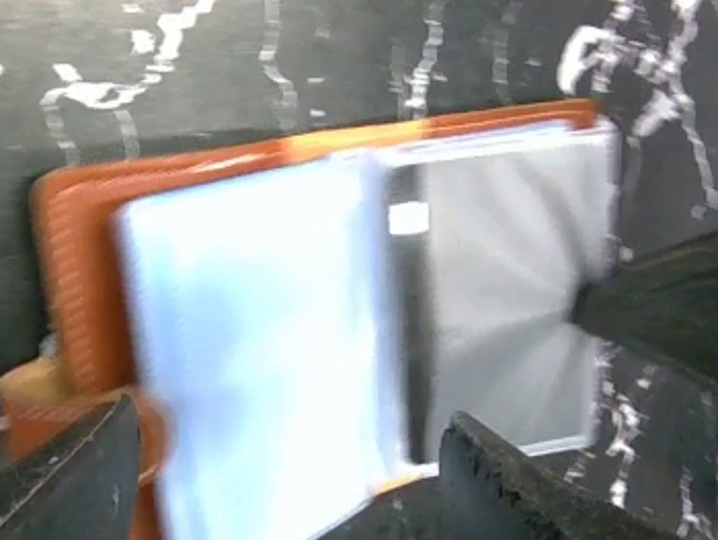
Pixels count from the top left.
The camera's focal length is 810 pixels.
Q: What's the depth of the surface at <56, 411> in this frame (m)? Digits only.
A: 0.154
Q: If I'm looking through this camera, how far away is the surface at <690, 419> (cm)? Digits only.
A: 31.1
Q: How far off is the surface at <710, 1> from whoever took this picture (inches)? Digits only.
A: 10.4
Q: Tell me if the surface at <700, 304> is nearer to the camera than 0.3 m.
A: yes
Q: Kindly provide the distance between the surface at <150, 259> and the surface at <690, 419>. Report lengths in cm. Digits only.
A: 23.6
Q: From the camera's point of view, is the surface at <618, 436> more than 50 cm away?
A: no
